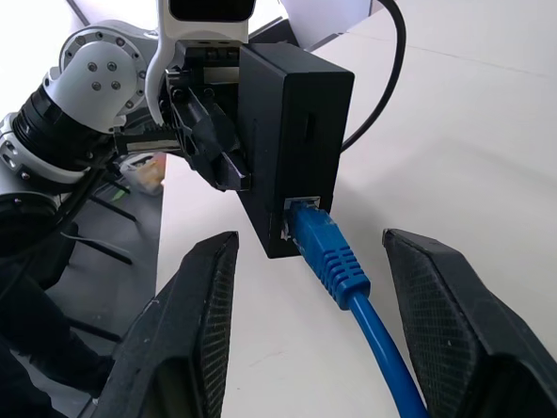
Input: How far away from the viewer does the spot at pixel (449,275) sit? Roughly is fine. Reply in plain English.
Output: The spot at pixel (449,275) has a depth from the camera of 7 cm.
Input: Where along the depth axis is the spot at pixel (295,404), counting from the camera? Roughly is fine. Reply in plain English.
Output: Measured from the camera, the spot at pixel (295,404) is 20 cm away.
Input: Between the spot at pixel (175,218) and the spot at pixel (449,275), how far is it? Roughly is fine. Reply in plain English.
Output: Measured point to point, the spot at pixel (449,275) and the spot at pixel (175,218) are 36 cm apart.
